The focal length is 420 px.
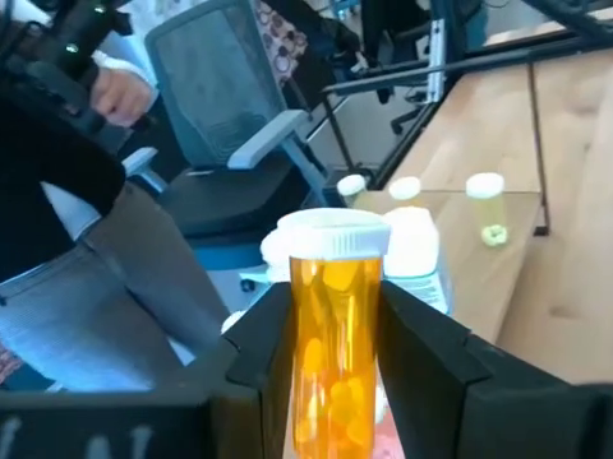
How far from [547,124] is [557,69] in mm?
172

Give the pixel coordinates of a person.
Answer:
(33, 191)

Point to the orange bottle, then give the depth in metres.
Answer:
(333, 333), 0.094 metres

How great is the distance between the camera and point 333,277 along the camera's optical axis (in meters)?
0.09

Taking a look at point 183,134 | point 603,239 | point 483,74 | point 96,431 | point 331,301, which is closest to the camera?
point 96,431

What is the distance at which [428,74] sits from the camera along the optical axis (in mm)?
758

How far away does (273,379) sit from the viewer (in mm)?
61

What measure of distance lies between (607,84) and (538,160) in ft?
0.61

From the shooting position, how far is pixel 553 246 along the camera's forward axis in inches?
15.17

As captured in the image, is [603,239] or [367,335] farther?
[603,239]

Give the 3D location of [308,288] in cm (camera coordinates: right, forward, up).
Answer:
(0.0, 9.3, -1.3)

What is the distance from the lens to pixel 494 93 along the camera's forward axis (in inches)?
26.41

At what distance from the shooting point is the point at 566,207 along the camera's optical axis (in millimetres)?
419

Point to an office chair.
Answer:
[231, 115]

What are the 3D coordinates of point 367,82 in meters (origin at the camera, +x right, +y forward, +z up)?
(0.128, 0.871, 0.313)

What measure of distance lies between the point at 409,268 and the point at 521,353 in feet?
0.39

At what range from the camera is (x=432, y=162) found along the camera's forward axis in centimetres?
58.4

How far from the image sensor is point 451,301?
320 millimetres

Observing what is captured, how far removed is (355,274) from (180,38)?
4.459 feet

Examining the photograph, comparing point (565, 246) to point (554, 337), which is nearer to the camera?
point (554, 337)
